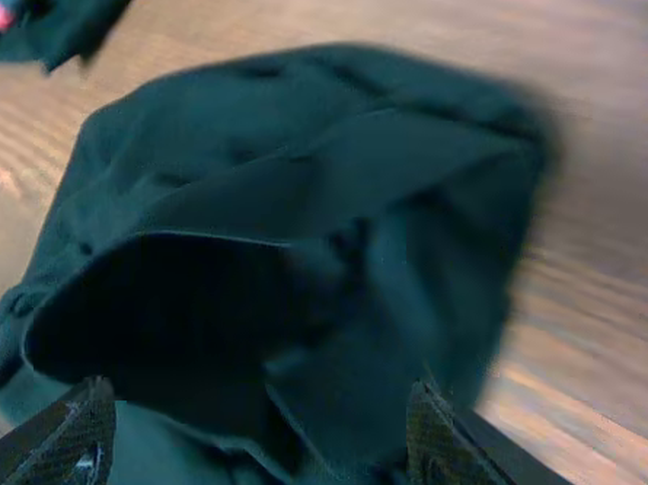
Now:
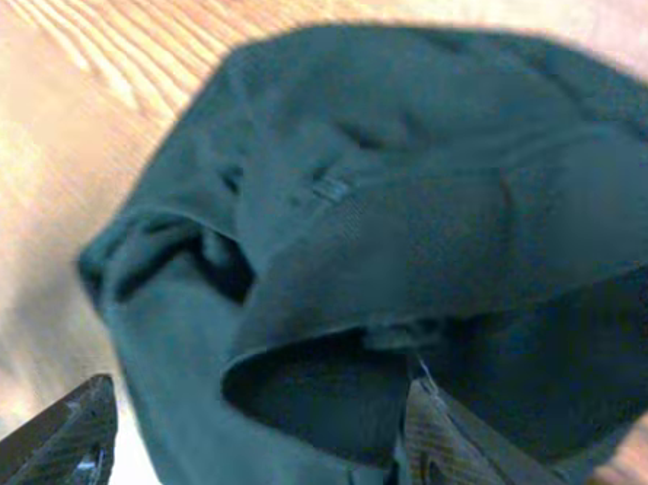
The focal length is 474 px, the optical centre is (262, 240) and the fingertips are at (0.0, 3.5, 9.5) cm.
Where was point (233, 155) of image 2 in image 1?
[93, 221]
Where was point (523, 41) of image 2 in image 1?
[333, 52]
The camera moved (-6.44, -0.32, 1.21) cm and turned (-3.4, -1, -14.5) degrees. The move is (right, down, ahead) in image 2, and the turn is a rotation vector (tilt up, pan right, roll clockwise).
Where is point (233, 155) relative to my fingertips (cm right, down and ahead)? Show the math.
Match in image 1: (93, 221)
Lens distortion: small
Without the rotation = (93, 221) rotated by (3.4, 1, 14.5) degrees = (115, 152)
Parallax in x = 115 - 233 = -118 px
Pixels from centre = 115 - 262 = -147 px
Depth = (focal length × move right - pixels from centre × move ahead) / parallax = (474 × (-6.44) - (-147) × 1.21) / (-118) = (-3052.56 - (-177.87)) / (-118) = -2874.69 / (-118) = 24.4 cm
Right of the camera = (x - centre x) × depth / focal length = (233 - 262) × 24.4 / 474 = -1.5 cm
Down from the camera = (y - centre y) × depth / focal length = (155 - 240) × 24.4 / 474 = -4.4 cm
From the fingertips = (right, down, depth) - fingertips = (-1.5, -4.4, 24.4) - (0.0, 3.5, 9.5) = (-1.5, -7.9, 14.9) cm
Is that point where the fingertips would close? no
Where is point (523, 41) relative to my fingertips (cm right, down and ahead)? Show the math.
Match in image 1: (333, 52)
Lens distortion: small
Without the rotation = (333, 52) rotated by (3.4, 1, 14.5) degrees = (393, 44)
Parallax in x = 393 - 523 = -130 px
Pixels from centre = 393 - 262 = 131 px
Depth = (focal length × move right - pixels from centre × move ahead) / parallax = (474 × (-6.44) - 131 × 1.21) / (-130) = (-3052.56 - 158.51) / (-130) = -3211.07 / (-130) = 24.7 cm
Right of the camera ≈ 13.8 cm
Down from the camera ≈ -10.5 cm
From the fingertips = (right, down, depth) - fingertips = (13.8, -10.5, 24.7) - (0.0, 3.5, 9.5) = (13.8, -14.0, 15.2) cm
Is that point where the fingertips would close? no
